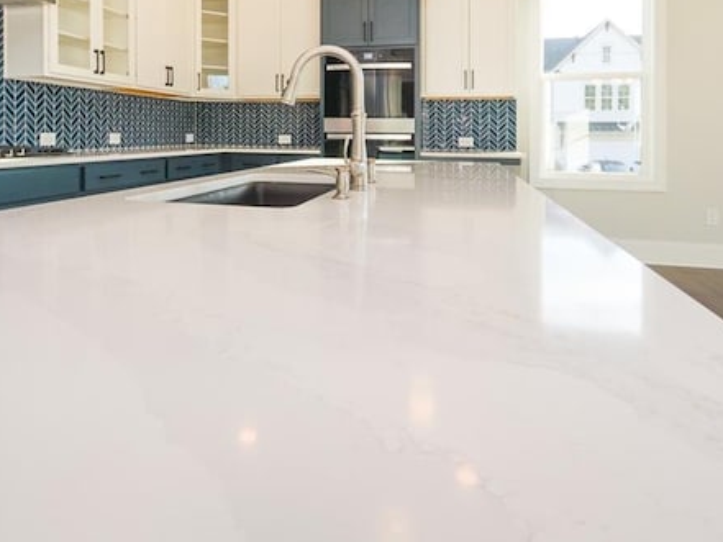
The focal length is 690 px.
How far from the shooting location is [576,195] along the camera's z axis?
18.3 feet

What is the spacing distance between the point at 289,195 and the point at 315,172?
0.12m

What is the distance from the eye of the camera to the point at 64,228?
40.3 inches

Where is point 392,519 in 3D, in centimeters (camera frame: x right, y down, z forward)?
(1, 10, 29)

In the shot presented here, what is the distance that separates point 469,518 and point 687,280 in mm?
5162

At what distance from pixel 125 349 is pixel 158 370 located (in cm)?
5

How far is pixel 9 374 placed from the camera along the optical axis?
0.43 meters

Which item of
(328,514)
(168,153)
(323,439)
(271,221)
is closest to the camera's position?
(328,514)

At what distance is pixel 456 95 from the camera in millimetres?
5187

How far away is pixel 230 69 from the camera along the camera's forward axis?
5498 mm

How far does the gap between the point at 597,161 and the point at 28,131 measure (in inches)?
164

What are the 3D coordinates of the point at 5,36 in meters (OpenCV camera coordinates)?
(-1.95, -1.29, 3.68)

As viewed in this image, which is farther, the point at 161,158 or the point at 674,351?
the point at 161,158

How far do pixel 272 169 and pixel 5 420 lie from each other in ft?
6.86

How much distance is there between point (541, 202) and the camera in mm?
1548

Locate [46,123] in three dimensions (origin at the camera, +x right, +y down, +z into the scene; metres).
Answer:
(-1.94, -0.91, 4.16)

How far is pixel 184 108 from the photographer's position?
5.91 m

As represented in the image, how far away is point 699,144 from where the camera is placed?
531 centimetres

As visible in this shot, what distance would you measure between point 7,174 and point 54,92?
1.39 m

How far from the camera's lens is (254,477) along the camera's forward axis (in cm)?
31

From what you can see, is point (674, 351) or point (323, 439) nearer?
point (323, 439)

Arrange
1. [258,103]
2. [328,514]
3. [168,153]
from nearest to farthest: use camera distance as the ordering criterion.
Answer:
1. [328,514]
2. [168,153]
3. [258,103]
